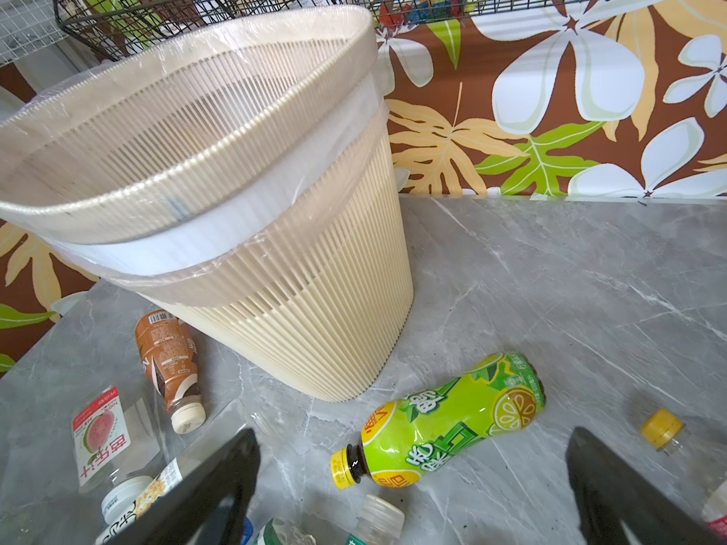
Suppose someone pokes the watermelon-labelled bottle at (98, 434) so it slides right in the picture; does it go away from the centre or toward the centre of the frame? Toward the centre.
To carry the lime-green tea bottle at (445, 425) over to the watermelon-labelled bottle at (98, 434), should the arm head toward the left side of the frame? Yes.
